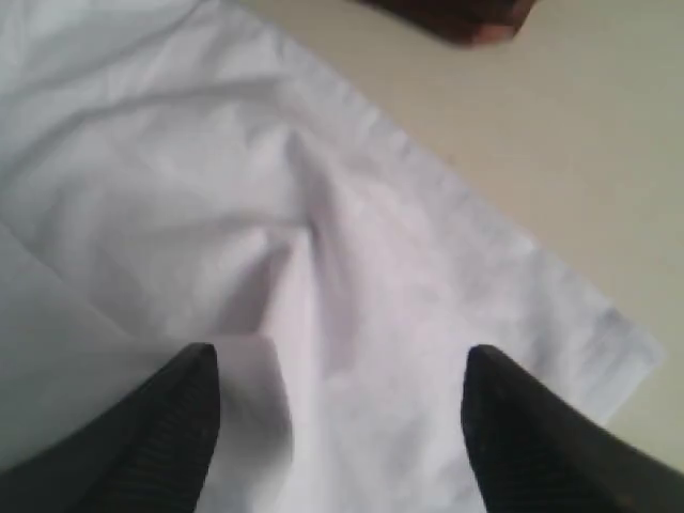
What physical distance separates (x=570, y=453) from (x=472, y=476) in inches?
5.53

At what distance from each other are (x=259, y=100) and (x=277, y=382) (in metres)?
0.145

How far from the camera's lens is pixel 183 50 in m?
0.287

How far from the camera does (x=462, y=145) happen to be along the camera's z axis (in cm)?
26.4

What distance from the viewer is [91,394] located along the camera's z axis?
0.210 metres

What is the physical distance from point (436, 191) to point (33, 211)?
0.619ft

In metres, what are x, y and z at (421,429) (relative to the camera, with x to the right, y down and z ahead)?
(0.032, 0.076, 0.208)

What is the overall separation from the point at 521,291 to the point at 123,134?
0.204 metres

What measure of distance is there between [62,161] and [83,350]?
9.5 cm

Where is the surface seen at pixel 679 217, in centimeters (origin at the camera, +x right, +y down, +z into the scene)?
(15.8, -0.9, 24.8)

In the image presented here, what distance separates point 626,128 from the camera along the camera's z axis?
26.9cm

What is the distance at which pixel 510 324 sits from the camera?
0.226 metres

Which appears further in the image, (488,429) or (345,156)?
(345,156)

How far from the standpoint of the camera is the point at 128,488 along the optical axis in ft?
0.236

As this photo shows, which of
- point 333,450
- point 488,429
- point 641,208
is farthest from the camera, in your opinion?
point 641,208

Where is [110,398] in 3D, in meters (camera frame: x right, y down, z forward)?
(-0.091, 0.064, 0.210)

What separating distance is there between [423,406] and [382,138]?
0.427 feet

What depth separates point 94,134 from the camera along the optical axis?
26.3 centimetres

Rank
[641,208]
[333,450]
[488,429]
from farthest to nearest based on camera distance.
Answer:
[641,208], [333,450], [488,429]

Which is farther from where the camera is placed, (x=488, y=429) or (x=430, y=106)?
(x=430, y=106)

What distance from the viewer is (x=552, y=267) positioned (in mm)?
237

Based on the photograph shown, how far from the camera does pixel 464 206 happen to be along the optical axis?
25.0 cm
